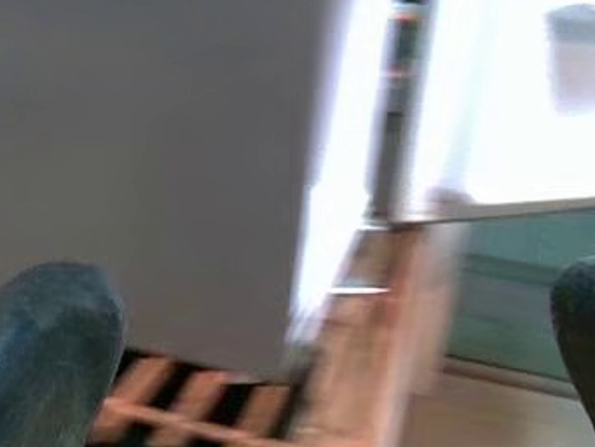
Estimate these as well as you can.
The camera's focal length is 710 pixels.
| farther object (the point at column 405, row 234 | the point at column 287, row 199) | The point at column 405, row 234 |
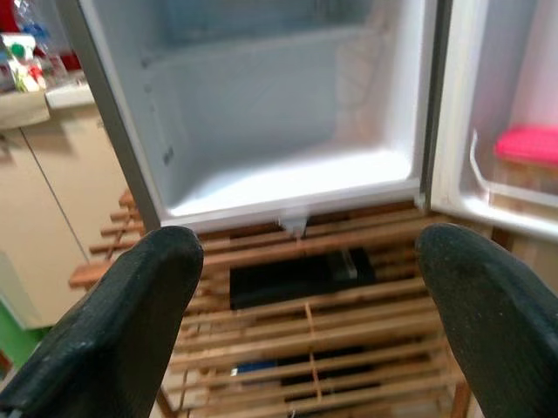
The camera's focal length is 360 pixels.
| farther object (the point at column 523, row 282 | the point at column 374, row 125) | The point at column 374, row 125 |
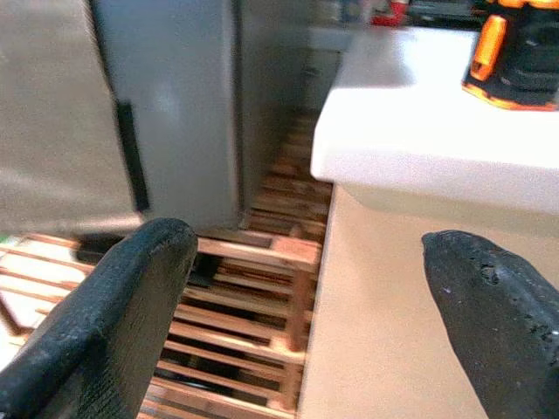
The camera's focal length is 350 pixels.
| farther object (the point at column 521, row 339 | the point at column 472, row 160) | The point at column 472, row 160 |
